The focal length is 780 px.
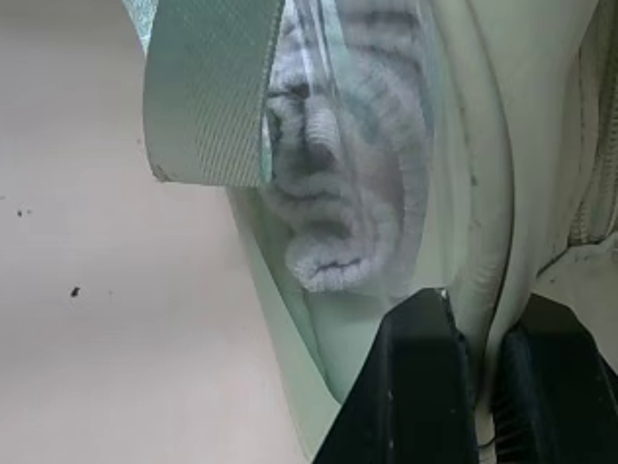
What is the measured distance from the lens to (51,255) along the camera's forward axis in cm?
19.7

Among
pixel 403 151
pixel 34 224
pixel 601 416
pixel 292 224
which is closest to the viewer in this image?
pixel 601 416

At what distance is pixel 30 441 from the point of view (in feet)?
0.565

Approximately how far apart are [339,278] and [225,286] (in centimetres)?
5.7

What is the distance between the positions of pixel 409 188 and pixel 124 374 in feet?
0.316

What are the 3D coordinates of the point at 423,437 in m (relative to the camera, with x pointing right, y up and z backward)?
(0.010, -0.018, -0.065)

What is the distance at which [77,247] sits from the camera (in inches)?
7.80

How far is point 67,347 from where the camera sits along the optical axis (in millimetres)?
184

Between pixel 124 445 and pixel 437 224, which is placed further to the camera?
pixel 124 445

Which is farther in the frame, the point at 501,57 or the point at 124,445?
the point at 124,445

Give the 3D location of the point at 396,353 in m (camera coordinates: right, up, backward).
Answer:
(0.008, -0.011, -0.073)

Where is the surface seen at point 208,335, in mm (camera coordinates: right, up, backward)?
(-23, -24, -184)

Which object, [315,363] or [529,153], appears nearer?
[529,153]

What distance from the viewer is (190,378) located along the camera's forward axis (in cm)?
17.9

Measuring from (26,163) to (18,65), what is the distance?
3.7cm

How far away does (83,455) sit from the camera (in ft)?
0.558

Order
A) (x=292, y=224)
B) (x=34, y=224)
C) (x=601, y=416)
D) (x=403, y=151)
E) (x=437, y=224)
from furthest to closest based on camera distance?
(x=34, y=224) > (x=292, y=224) > (x=403, y=151) > (x=437, y=224) > (x=601, y=416)

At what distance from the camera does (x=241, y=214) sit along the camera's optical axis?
0.647ft

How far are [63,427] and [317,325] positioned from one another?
6.2 cm

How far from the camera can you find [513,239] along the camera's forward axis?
7.5cm

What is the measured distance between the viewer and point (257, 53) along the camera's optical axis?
10.3 cm
